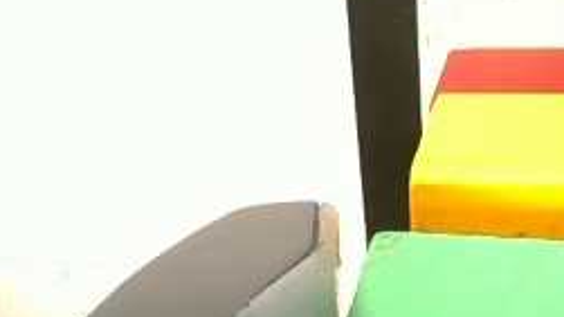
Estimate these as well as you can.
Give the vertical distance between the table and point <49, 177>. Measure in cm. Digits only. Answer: 0
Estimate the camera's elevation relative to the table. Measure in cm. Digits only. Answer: 22
